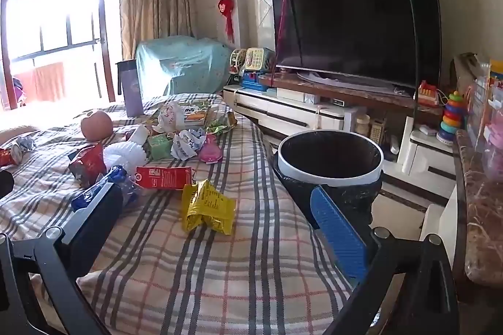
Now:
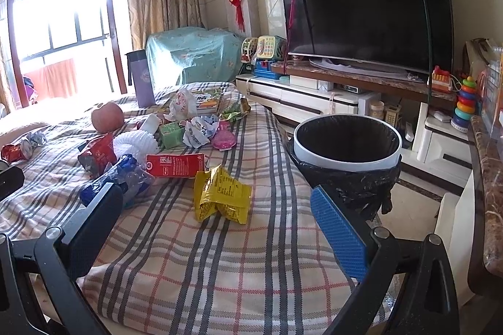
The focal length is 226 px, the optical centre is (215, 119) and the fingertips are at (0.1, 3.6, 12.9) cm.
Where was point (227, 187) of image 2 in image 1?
[213, 200]
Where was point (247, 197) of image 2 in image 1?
[232, 210]
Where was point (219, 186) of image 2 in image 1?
[206, 199]
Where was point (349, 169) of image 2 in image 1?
[329, 184]
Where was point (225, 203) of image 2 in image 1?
[211, 215]
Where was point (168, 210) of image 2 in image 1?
[157, 221]
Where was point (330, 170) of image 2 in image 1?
[312, 185]
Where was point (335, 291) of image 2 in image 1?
[315, 298]
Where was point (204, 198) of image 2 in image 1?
[191, 210]
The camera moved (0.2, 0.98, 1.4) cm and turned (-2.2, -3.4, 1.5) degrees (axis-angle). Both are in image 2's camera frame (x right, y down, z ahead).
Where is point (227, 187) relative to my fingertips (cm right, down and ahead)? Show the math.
In image 1: (213, 200)
Lens distortion: small
With the camera's turn undone = (213, 200) rotated by (2.2, 3.4, -1.5) degrees = (228, 190)
Parallax in y = 190 − 187 = 3 px, too small to triangulate
Depth ≈ 24.1 cm
Right of the camera ≈ 1.4 cm
Down from the camera ≈ 7.4 cm
Offset = (right, down, depth) − fingertips = (1.4, 7.4, 24.1) − (0.1, 3.6, 12.9) = (1.3, 3.8, 11.2) cm
Would closing now pinch that exact spot? no
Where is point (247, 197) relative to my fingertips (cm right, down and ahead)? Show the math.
In image 1: (232, 210)
Lens distortion: small
With the camera's turn undone = (232, 210) rotated by (2.2, 3.4, -1.5) degrees = (247, 200)
Parallax in y = 200 − 197 = 3 px, too small to triangulate
Depth ≈ 24.9 cm
Right of the camera ≈ 3.7 cm
Down from the camera ≈ 9.0 cm
Offset = (right, down, depth) − fingertips = (3.7, 9.0, 24.9) − (0.1, 3.6, 12.9) = (3.6, 5.4, 12.0) cm
Would closing now pinch that exact spot? no
